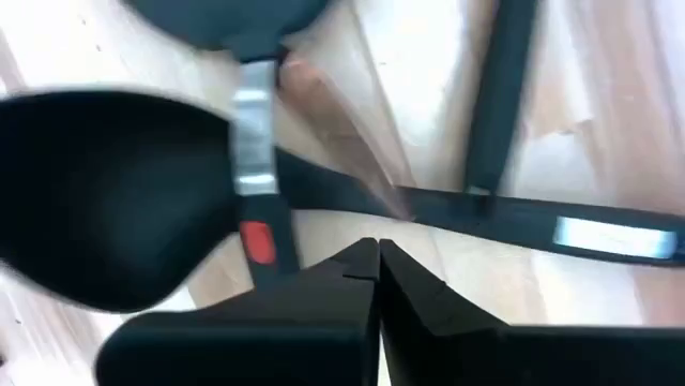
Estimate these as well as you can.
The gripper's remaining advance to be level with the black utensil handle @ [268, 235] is 0.04 meters.
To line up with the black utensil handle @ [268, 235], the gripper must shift left.
